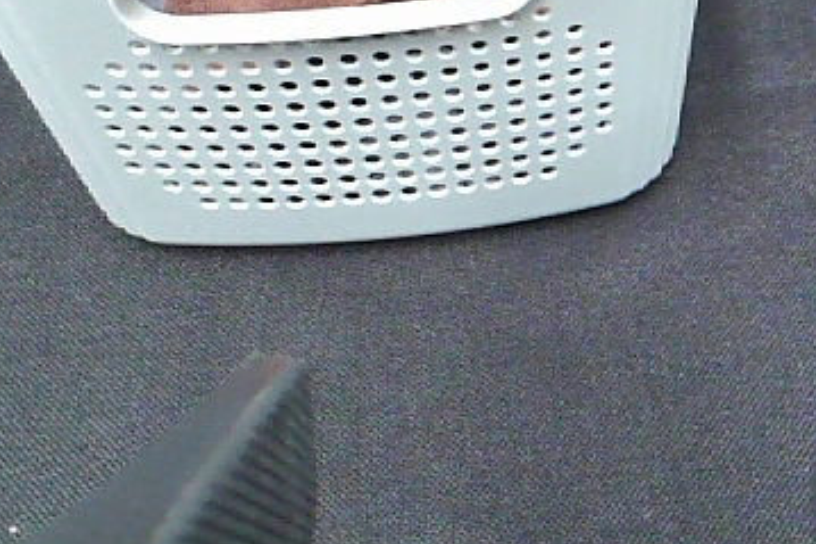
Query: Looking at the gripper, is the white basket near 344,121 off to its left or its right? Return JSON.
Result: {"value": "left"}
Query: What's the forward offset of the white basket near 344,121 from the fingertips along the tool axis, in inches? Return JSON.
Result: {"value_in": 10}
